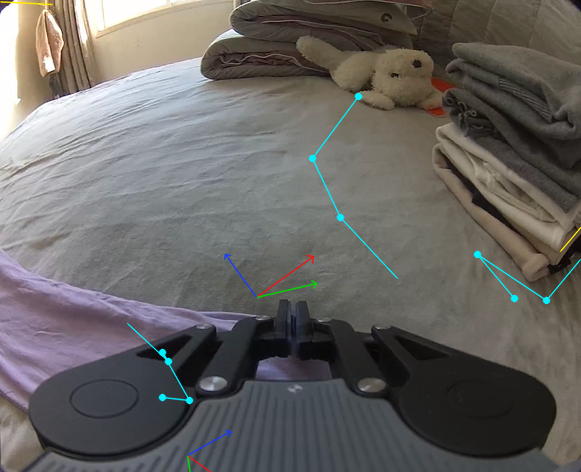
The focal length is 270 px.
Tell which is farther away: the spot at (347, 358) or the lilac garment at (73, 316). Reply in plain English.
The farther one is the lilac garment at (73, 316).

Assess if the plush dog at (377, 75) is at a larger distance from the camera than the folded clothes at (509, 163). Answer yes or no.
Yes

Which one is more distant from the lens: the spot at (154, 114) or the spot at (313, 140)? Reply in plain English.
My answer is the spot at (154, 114).

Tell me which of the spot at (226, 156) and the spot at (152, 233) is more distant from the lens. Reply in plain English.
The spot at (226, 156) lies farther out.

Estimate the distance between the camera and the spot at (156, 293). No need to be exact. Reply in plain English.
It's 0.17 m away.

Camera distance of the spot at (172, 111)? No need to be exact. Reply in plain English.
Looks like 0.46 m.

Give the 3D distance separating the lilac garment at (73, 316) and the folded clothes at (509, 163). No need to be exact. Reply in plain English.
Looks like 0.38 m.

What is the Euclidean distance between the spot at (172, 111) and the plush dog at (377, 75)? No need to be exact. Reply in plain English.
Roughly 0.41 m.

